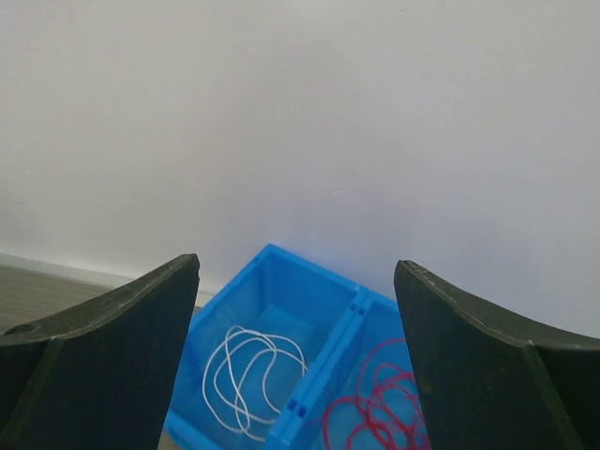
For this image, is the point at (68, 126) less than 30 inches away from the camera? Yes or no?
yes
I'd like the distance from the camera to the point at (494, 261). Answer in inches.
17.6
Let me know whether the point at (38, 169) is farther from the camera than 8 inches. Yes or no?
yes
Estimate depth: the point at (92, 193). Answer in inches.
19.9
